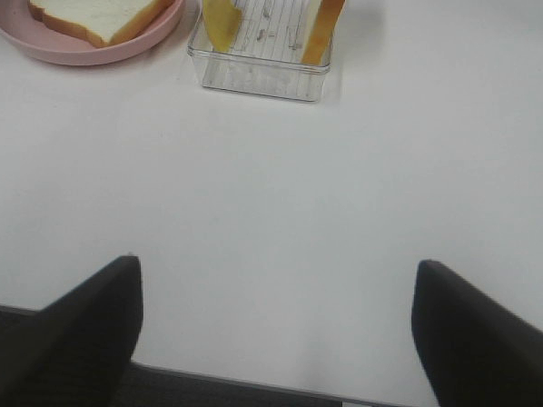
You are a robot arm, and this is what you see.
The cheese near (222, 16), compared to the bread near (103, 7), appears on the right side in the image.
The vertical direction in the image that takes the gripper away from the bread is down.
